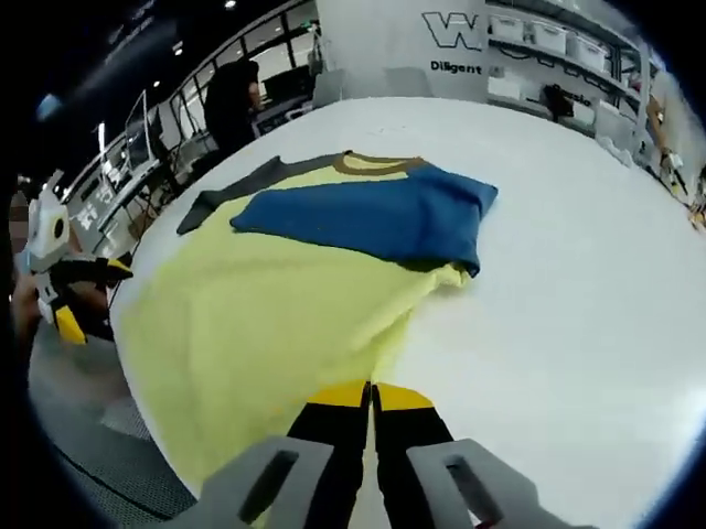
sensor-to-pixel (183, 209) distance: 377 mm
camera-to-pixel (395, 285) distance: 167 mm
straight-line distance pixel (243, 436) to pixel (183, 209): 485 mm
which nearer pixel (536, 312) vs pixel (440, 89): pixel (536, 312)
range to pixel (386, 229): 200 mm
